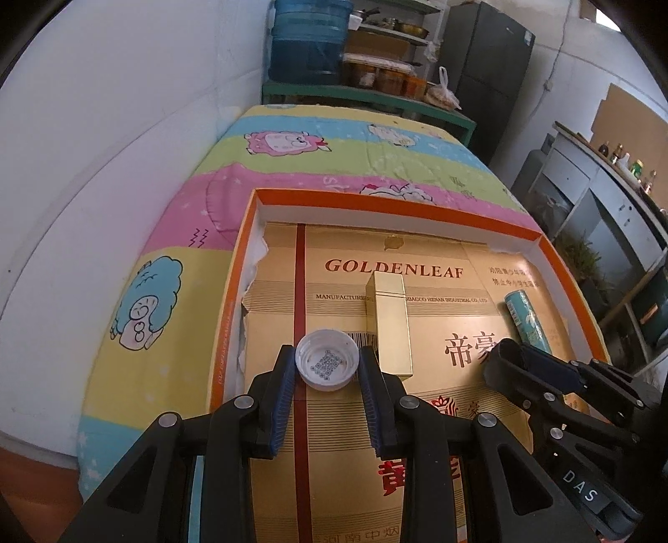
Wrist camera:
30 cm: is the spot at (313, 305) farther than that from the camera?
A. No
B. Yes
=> A. No
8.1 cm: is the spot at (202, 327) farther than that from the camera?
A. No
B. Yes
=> B. Yes
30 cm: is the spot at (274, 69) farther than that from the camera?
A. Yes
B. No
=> A. Yes
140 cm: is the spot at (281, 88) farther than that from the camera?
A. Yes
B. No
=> B. No
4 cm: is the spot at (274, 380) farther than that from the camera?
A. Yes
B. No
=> A. Yes
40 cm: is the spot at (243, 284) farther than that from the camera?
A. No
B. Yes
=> A. No
